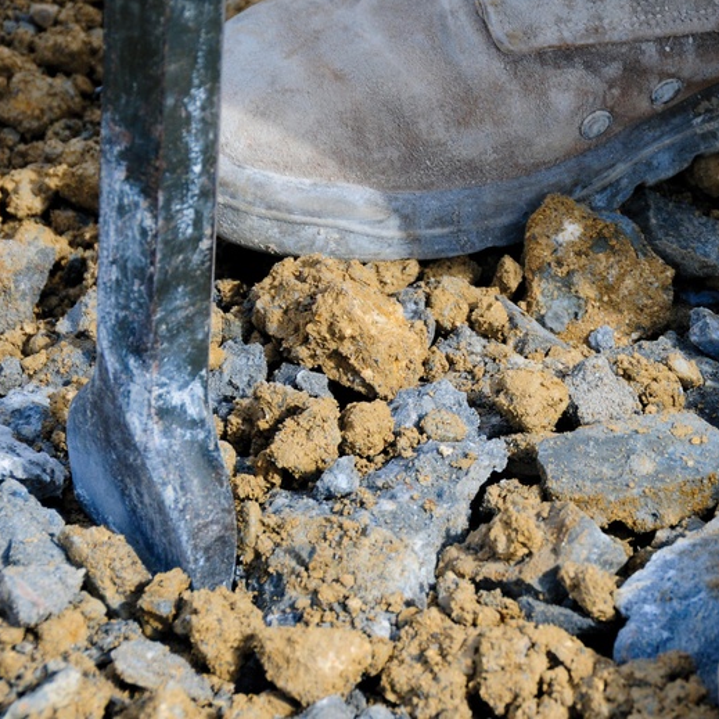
Does the spot at [403, 279] or the blue-gray rock at [378, 531] sit farther from the camera?
spot at [403, 279]
Does the spot at [86, 444] or the spot at [280, 46] sit farther from the camera?
spot at [280, 46]
Does the spot at [236, 561] or the rubber outsole at [711, 121] sit farther from the camera?
rubber outsole at [711, 121]
What is the distance between the blue-gray rock at [378, 531] and the rubber outsole at [711, 121], measured point to point in millimeters? Number only.
230
Judging from the image, how far is the spot at [403, 279] from the spot at [280, 46] in millimeters? Number only.
92
